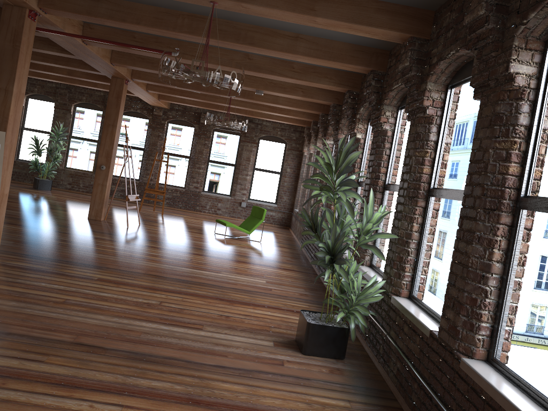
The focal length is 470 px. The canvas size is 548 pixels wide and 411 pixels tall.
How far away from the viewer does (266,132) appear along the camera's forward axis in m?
15.1

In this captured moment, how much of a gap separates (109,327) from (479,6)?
3910 mm

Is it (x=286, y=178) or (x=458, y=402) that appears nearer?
(x=458, y=402)

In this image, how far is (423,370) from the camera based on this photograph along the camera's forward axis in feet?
11.4

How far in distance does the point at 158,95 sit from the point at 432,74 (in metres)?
9.95

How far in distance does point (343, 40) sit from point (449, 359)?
4.03m

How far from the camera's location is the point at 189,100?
43.0ft

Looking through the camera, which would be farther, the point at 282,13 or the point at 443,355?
the point at 282,13

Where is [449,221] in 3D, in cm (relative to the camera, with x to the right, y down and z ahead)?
(143, 31, 386)

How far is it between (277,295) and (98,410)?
3745 millimetres

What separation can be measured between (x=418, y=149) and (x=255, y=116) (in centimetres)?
911

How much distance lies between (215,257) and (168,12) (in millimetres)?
4257

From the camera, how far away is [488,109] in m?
3.15

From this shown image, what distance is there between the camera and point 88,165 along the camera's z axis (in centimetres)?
1505

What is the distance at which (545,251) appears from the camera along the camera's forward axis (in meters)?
2.59

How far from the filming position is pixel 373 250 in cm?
423

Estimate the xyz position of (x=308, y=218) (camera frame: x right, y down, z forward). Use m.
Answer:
(0.33, 0.34, 4.59)

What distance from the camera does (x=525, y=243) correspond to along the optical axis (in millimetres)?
2783

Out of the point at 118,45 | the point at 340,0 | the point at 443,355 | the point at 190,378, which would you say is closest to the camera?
the point at 443,355

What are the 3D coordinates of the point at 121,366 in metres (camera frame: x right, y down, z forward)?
(-1.14, 1.37, 3.53)

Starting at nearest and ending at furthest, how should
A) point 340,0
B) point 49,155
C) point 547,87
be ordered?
point 547,87, point 340,0, point 49,155

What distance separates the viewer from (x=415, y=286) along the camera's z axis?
14.3ft

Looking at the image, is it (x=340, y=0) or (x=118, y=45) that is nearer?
(x=340, y=0)
